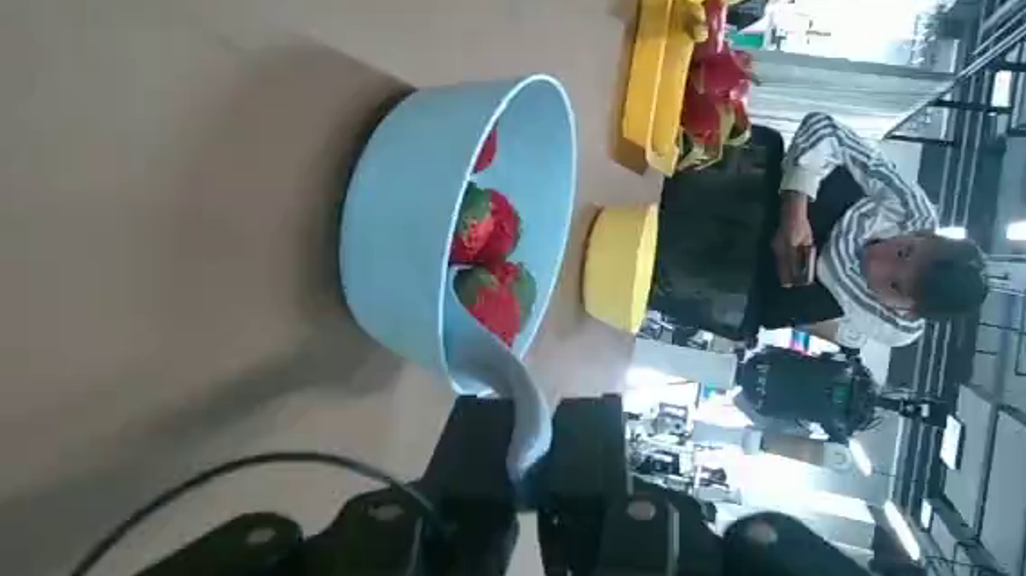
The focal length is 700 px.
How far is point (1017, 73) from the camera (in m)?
6.411
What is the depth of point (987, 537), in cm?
584.3
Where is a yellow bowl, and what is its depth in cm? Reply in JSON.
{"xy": [624, 237], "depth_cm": 58.2}
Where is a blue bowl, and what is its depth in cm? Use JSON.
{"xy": [410, 174], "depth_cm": 21.1}
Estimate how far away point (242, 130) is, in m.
0.181
